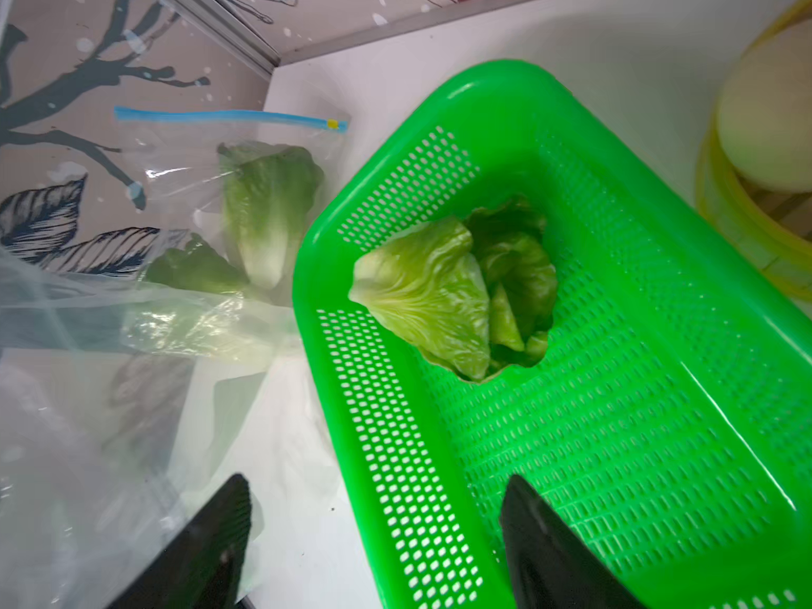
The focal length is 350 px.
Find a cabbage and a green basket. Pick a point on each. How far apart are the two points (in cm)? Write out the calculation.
Cabbage: at (418, 281), depth ≈ 24.8 cm
Green basket: at (687, 430), depth ≈ 23.1 cm
Offset across the image ≈ 19.6 cm
Depth offset = 24.8 − 23.1 = 1.7 cm
Distance = √(offset across the image² + depth offset²) = √(19.6² + 1.7²) = 19.7 cm
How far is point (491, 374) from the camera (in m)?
0.248
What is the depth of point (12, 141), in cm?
45.9
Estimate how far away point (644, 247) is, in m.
0.210
